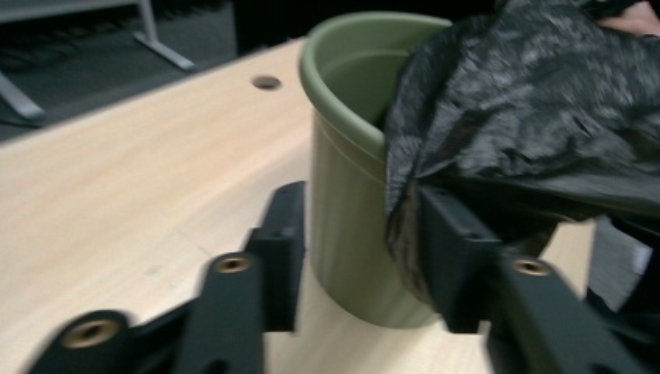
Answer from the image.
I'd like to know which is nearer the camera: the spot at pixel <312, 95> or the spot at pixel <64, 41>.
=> The spot at pixel <312, 95>.
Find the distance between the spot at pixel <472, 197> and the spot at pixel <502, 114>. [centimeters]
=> About 4.2 cm.
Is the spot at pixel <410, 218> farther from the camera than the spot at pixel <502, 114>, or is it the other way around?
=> The spot at pixel <502, 114>.
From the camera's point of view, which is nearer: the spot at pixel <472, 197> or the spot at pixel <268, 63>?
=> The spot at pixel <472, 197>.
